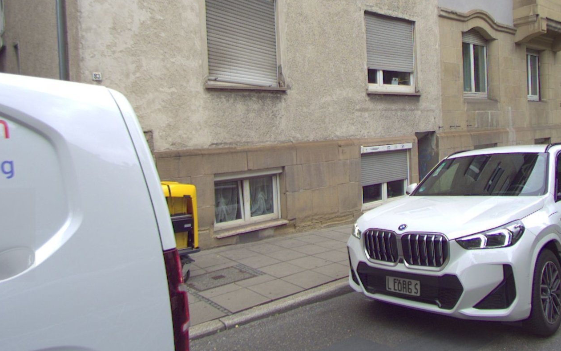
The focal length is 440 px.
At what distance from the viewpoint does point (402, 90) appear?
32.5 ft

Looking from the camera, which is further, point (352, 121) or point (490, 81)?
point (490, 81)

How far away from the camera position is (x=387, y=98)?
9629mm

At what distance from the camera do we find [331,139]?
8.56m

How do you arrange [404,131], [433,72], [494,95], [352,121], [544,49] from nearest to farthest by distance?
[352,121] → [404,131] → [433,72] → [494,95] → [544,49]

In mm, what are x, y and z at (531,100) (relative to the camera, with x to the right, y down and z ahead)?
(8350, -2380, 14419)

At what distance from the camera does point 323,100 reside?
8.45m

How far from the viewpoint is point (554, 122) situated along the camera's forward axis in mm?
15682

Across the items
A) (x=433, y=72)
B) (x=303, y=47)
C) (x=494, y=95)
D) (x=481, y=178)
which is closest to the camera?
(x=481, y=178)

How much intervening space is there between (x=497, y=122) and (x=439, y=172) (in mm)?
8846

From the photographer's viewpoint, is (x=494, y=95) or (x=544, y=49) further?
(x=544, y=49)

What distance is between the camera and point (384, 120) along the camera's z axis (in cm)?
960

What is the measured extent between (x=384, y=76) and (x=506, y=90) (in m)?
5.77

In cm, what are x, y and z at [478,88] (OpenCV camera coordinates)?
(599, -249, 1305)

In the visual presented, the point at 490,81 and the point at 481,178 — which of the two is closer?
the point at 481,178

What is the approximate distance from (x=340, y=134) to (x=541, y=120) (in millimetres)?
9927

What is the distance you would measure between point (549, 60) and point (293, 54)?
1210 cm

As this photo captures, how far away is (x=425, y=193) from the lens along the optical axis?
509 centimetres

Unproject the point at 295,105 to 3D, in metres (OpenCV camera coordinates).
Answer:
(0.30, -1.22, 8.00)

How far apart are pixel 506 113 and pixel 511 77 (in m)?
1.14

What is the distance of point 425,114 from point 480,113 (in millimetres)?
2734

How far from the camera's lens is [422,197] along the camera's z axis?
4682 millimetres

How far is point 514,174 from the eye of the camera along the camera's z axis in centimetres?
629
